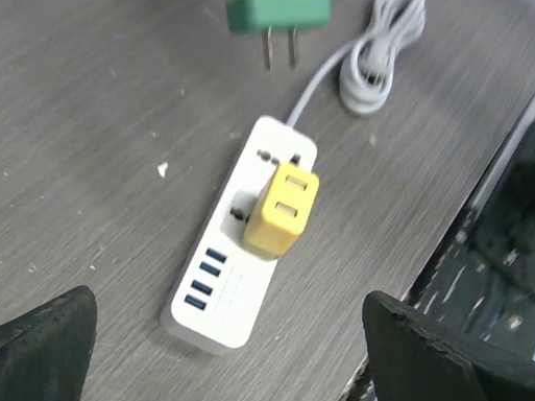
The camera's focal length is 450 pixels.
Actual length of the yellow USB plug at pixel <280, 215>, please.
(A) 0.051 metres (B) 0.179 metres (C) 0.095 metres (D) 0.335 metres
A
Can you estimate how wide the yellow USB plug at pixel <280, 215> actually is? In metres, please.
0.028 metres
checking depth order, the green USB plug at pixel <264, 12> or the yellow USB plug at pixel <280, 215> nearer the camera?
(A) the green USB plug (B) the yellow USB plug
A
camera to the white power strip at pixel <212, 308> distance pls
(A) 0.255 metres (B) 0.070 metres (C) 0.134 metres
A
